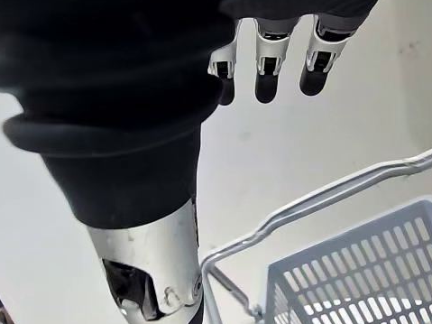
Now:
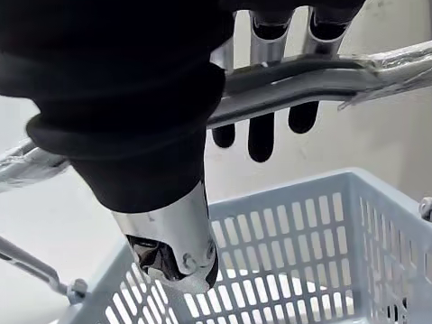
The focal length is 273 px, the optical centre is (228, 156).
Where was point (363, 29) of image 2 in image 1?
[399, 66]
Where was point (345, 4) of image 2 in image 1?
on the gripper
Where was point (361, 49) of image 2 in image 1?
[402, 82]
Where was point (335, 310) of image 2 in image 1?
out of view
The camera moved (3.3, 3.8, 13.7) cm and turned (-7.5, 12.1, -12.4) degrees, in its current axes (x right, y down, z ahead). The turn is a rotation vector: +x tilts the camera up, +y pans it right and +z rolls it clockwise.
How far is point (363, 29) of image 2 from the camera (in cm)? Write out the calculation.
Match in image 1: (399, 66)
Lens distortion: small
Corrected for the turn = (399, 66) rotated by (7.5, -12.1, 12.4) degrees = (350, 68)
Shift in y = 68 - 29 = 39 px
Pixels from centre = 68 - 156 = -88 px
Depth = (focal length * move down - pixels from centre * move ahead) / shift = (273 * 3.8 - (-88) * 13.7) / 39 = (1037.4 - (-1205.6)) / 39 = 2243 / 39 = 57.5 cm
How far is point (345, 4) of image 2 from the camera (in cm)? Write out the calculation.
Match in image 1: it moves with the camera, so can't triangulate
Estimated depth ~ 9.1 cm
